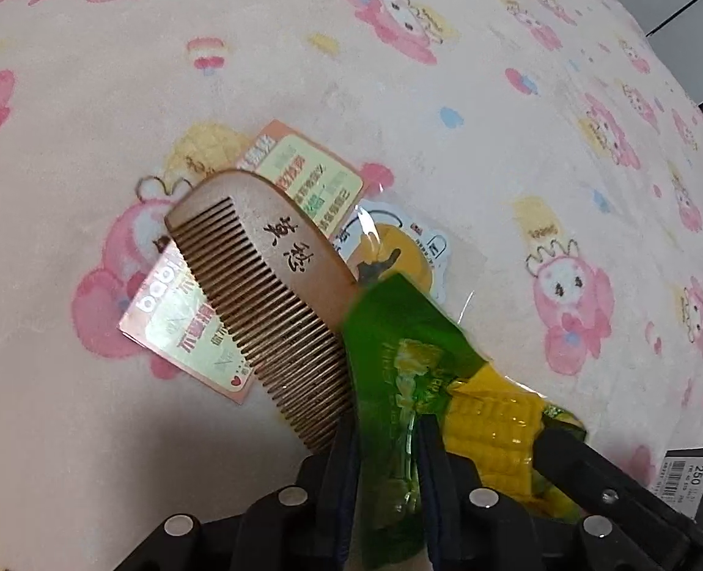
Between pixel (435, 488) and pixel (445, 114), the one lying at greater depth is pixel (445, 114).
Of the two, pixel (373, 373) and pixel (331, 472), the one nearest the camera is pixel (331, 472).
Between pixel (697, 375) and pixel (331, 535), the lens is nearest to pixel (331, 535).
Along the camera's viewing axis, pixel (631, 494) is 7.5 centimetres out.
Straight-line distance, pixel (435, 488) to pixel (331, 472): 2.6 centimetres.
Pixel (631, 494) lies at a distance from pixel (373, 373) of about 9.2 centimetres.
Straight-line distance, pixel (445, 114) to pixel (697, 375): 30.9 centimetres.
